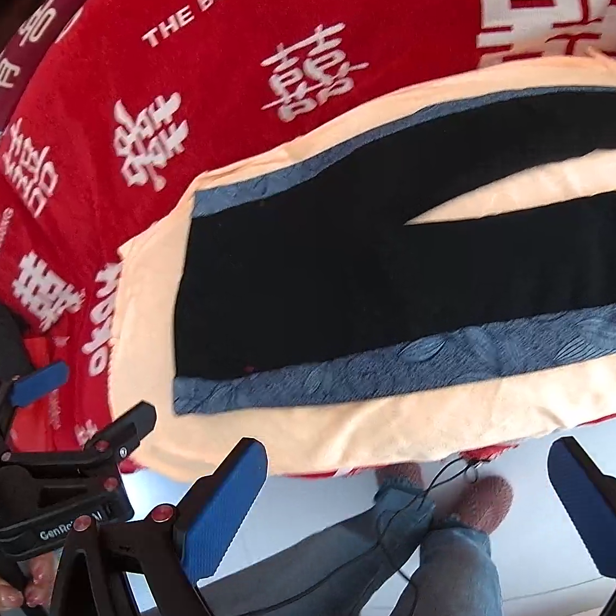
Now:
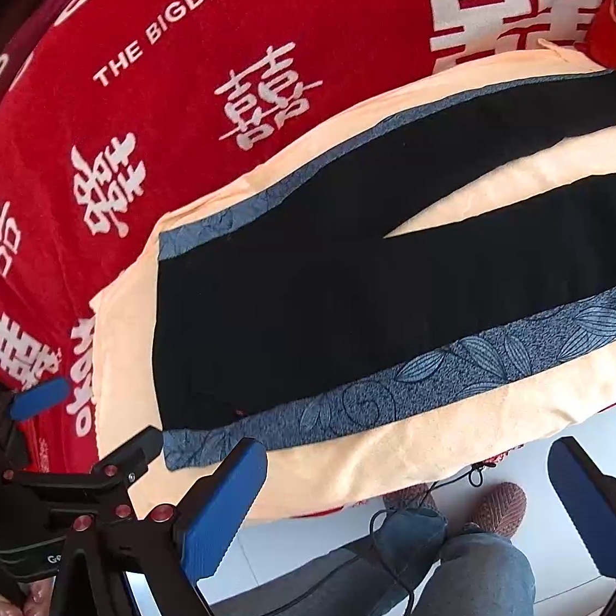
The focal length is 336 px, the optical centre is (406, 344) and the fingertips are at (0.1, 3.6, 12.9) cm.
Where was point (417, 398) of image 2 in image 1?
[415, 377]
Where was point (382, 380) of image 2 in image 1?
[386, 355]
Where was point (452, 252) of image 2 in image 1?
[469, 246]
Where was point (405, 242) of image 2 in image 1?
[425, 231]
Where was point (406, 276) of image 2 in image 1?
[421, 262]
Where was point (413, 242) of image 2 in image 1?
[432, 232]
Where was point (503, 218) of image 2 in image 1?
[522, 220]
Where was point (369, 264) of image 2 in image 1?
[390, 247]
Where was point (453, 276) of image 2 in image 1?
[465, 268]
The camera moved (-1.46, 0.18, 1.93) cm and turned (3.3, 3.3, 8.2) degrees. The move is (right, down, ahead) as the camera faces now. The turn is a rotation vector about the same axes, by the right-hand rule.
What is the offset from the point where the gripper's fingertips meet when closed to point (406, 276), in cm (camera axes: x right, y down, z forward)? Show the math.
In image 1: (421, 262)
Lens distortion: small
With the camera's turn undone = (421, 262) rotated by (-3.3, -3.3, -8.2) degrees = (391, 282)
Parallax in x = 391 - 406 = -15 px
Pixels from centre = 391 - 406 = -15 px
Depth = (focal length * move right - pixels from centre * move ahead) / parallax = (336 * (-1.46) - (-15) * 1.93) / (-15) = (-490.56 - (-28.95)) / (-15) = -461.61 / (-15) = 30.8 cm
Right of the camera ≈ 0.0 cm
Down from the camera ≈ -6.4 cm
Offset = (right, down, depth) - fingertips = (0.0, -6.4, 30.8) - (0.1, 3.6, 12.9) = (-0.1, -10.0, 17.9) cm
If I closed now, would that point be between the fingertips? no
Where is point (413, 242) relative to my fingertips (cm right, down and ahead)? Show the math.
In image 1: (432, 232)
Lens distortion: small
With the camera's turn undone = (432, 232) rotated by (-3.3, -3.3, -8.2) degrees = (398, 252)
Parallax in x = 398 - 413 = -15 px
Pixels from centre = 398 - 406 = -8 px
Depth = (focal length * move right - pixels from centre * move ahead) / parallax = (336 * (-1.46) - (-8) * 1.93) / (-15) = (-490.56 - (-15.44)) / (-15) = -475.12 / (-15) = 31.7 cm
Right of the camera ≈ 0.7 cm
Down from the camera ≈ -9.9 cm
Offset = (right, down, depth) - fingertips = (0.7, -9.9, 31.7) - (0.1, 3.6, 12.9) = (0.6, -13.5, 18.8) cm
If I closed now, would that point be between the fingertips? no
